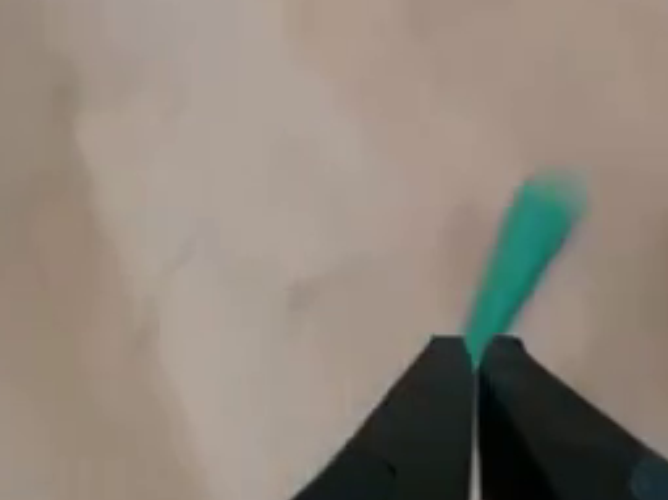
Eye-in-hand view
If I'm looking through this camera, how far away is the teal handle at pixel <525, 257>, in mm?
~295 mm
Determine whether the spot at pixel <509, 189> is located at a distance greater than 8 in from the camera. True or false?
true
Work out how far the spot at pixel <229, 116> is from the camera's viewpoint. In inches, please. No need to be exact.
~13 in
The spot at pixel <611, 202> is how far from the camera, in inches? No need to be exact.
~12 in
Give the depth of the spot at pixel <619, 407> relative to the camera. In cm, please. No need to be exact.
~27 cm
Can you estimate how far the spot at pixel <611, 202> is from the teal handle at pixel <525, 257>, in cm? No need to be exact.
~4 cm
